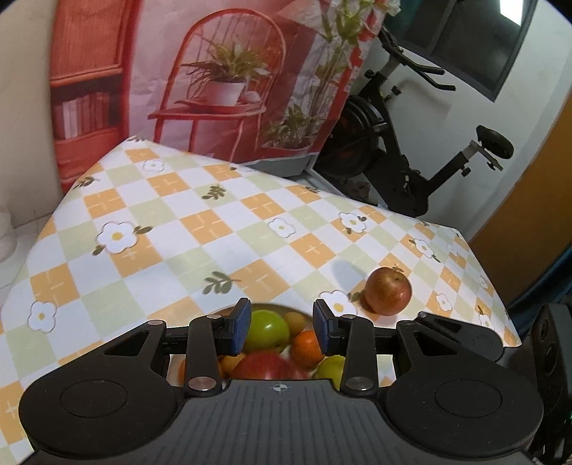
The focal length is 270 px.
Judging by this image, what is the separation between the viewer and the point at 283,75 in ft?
2.768

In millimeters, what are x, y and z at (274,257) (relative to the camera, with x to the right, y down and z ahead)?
(-9, 21, 359)

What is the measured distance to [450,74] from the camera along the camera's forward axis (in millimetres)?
1047

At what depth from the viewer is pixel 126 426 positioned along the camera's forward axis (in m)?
0.041

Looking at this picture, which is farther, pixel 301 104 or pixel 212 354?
pixel 301 104

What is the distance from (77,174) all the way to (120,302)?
0.552 m

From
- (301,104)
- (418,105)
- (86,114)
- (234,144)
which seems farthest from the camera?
(418,105)

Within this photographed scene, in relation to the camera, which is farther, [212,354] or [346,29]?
[346,29]

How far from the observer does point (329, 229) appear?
447mm

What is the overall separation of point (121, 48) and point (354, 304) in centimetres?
71.4

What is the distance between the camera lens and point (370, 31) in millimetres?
894

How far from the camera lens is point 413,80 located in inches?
47.59

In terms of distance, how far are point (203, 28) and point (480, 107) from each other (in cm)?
137.1

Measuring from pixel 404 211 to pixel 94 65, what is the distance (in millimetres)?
1463

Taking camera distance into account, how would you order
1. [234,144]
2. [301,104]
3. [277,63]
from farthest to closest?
1. [301,104]
2. [234,144]
3. [277,63]

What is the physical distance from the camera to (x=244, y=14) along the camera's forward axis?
0.552 m

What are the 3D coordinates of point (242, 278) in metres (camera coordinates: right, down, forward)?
(-0.047, 0.044, 0.317)

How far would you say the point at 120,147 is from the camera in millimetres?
423

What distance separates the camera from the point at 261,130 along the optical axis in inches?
39.10

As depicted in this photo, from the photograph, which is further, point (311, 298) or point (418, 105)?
point (418, 105)

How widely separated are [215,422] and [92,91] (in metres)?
0.703

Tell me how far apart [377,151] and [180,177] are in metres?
1.179

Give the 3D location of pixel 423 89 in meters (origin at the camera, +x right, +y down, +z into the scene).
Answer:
(0.815, -0.874, 1.195)
